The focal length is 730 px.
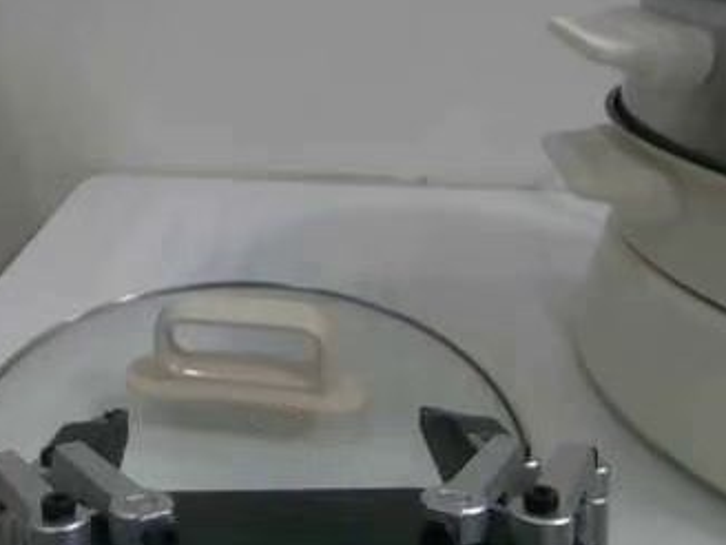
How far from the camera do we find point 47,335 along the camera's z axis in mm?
421

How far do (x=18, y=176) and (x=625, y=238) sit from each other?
561 millimetres

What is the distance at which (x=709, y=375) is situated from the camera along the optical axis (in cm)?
33.9

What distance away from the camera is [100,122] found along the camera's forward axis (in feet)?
2.17

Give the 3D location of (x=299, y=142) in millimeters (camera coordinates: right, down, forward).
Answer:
(-61, -121, 679)

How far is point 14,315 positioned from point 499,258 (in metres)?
0.35

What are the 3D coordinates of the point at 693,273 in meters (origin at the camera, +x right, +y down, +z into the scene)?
(0.141, 0.000, 0.343)

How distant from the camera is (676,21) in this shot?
0.33m

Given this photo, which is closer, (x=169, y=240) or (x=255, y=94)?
(x=169, y=240)

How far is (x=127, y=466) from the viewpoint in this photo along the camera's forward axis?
332 millimetres

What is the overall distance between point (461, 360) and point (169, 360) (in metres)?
0.17

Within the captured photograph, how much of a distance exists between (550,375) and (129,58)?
0.45m

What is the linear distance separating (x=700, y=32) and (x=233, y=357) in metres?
0.24

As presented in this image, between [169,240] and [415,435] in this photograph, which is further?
[169,240]

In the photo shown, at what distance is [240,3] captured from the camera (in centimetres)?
62.2

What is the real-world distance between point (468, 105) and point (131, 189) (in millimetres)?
313

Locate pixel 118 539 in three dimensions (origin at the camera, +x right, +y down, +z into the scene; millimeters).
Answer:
(-51, 56, 147)

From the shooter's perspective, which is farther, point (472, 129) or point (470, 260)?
point (472, 129)

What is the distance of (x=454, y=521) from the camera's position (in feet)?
0.52

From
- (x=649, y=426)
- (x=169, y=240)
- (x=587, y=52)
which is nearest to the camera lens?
(x=587, y=52)

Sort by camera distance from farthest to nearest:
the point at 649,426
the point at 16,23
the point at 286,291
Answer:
the point at 16,23 > the point at 286,291 > the point at 649,426

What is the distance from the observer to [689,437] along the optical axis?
35.3cm

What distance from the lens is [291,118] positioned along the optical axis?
0.67 meters
